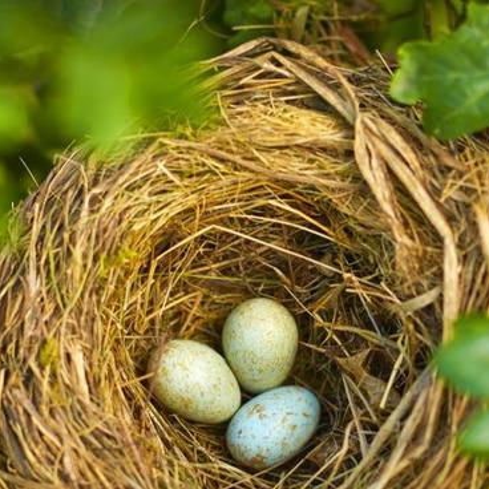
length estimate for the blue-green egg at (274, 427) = 30 millimeters
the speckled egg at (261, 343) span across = 22 millimeters
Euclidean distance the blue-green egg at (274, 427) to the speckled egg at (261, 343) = 26 millimeters
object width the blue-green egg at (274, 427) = 20 millimeters
